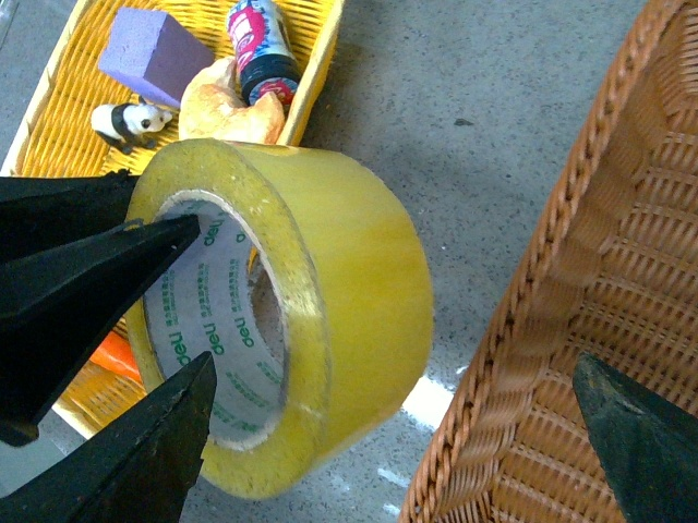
[INFO] the tape at column 327, row 272 depth estimate (meters): 0.10
